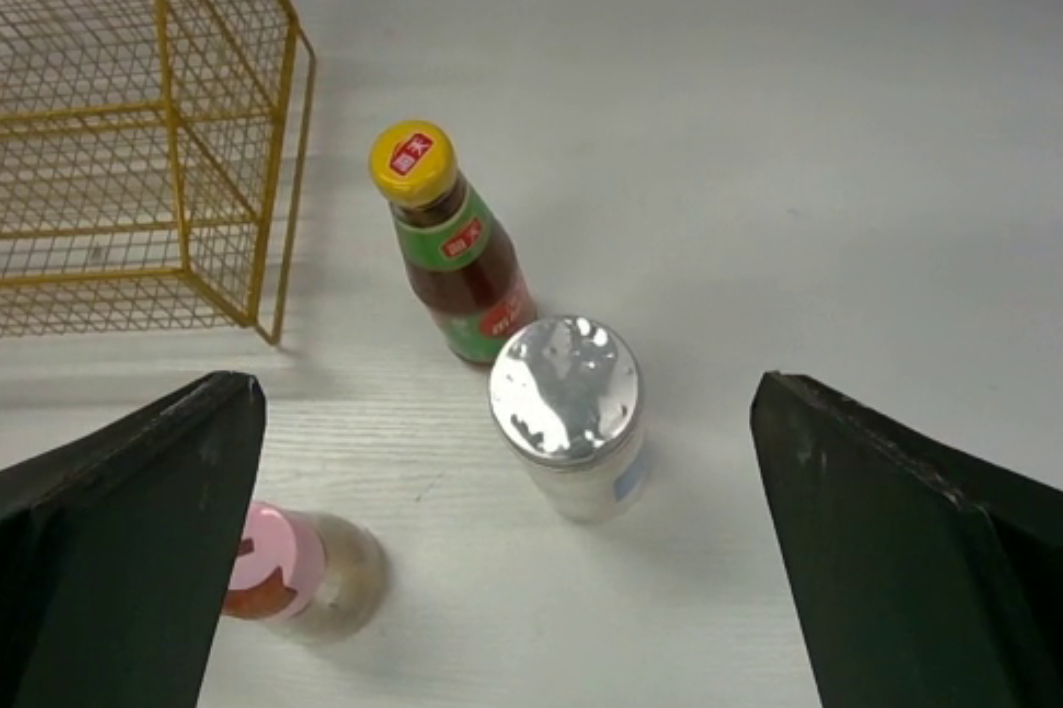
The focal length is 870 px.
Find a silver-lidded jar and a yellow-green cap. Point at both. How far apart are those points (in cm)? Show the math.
Silver-lidded jar: pixel (566, 382), depth ≈ 32.3 cm
Yellow-green cap: pixel (410, 154), depth ≈ 32.6 cm
Difference across the image ≈ 10.3 cm
Depth difference = 32.6 - 32.3 = 0.3 cm
Total distance = √(difference across the image² + depth difference²) = √(10.3² + 0.3²) = 10.3 cm
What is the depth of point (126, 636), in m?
0.100
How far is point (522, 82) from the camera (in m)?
0.564
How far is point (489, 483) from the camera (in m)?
0.459
